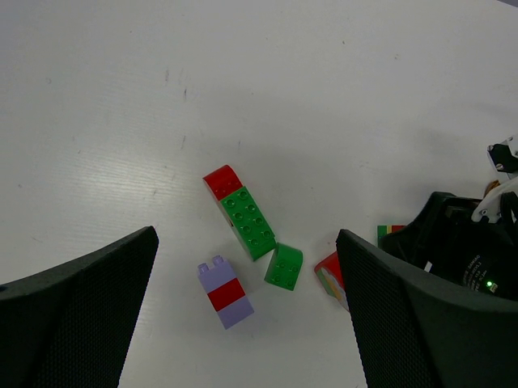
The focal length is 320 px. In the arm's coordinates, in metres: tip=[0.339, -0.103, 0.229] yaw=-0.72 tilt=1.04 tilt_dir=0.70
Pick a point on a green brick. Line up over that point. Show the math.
Green brick: pixel (252, 229)
Spot straight below the gripper: (207, 237)
Error right in the picture: about 0.042 m
Error up in the picture: about 0.008 m
Picture right, in the arm's axes = (cos(yaw), sin(yaw)) = (cos(-0.72), sin(-0.72)) = (0.752, -0.659)
Picture up, in the arm's axes = (-sin(yaw), cos(yaw)) = (0.659, 0.752)
Move = error right * picture right + error up * picture up = 0.042 * (0.752, -0.659) + 0.008 * (0.659, 0.752) = (0.037, -0.022) m
New position = tip + move = (0.339, -0.103) + (0.037, -0.022) = (0.376, -0.125) m
Length of the move = sqrt(0.037^2 + (-0.022)^2) = 0.043 m
Lined up already (within 0.02 m)? 0.043 >= 0.02, so no
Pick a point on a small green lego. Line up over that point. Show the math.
Small green lego: pixel (285, 266)
Spot straight below the gripper: (207, 237)
Error right in the picture: about 0.084 m
Error up in the picture: about -0.031 m
Picture right, in the arm's axes = (cos(yaw), sin(yaw)) = (cos(-0.72), sin(-0.72)) = (0.752, -0.659)
Picture up, in the arm's axes = (-sin(yaw), cos(yaw)) = (0.659, 0.752)
Move = error right * picture right + error up * picture up = 0.084 * (0.752, -0.659) + (-0.031) * (0.659, 0.752) = (0.043, -0.079) m
New position = tip + move = (0.339, -0.103) + (0.043, -0.079) = (0.382, -0.182) m
Length of the move = sqrt(0.043^2 + (-0.079)^2) = 0.090 m
Lined up already (within 0.02 m)? 0.090 >= 0.02, so no
